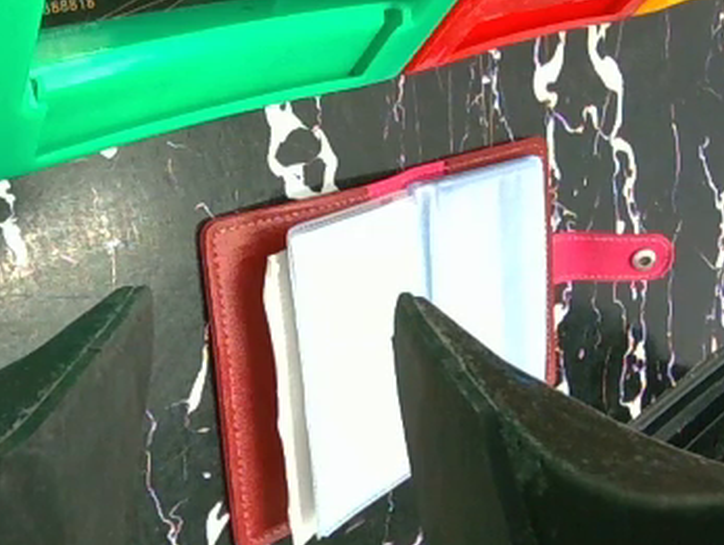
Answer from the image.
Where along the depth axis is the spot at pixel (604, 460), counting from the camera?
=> approximately 78 millimeters
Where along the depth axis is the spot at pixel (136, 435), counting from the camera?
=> approximately 133 millimeters
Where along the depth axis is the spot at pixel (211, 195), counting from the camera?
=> approximately 223 millimeters
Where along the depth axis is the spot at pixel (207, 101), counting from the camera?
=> approximately 176 millimeters
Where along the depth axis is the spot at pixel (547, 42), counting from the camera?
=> approximately 319 millimeters
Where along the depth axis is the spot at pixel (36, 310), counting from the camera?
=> approximately 193 millimeters
